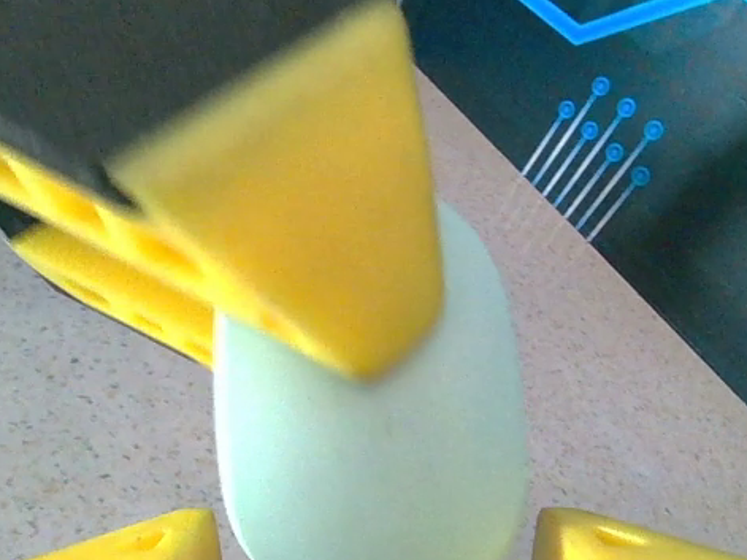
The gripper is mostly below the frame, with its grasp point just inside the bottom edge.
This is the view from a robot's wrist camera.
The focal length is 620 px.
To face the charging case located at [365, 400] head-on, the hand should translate 0.2 cm left and 3.0 cm up.
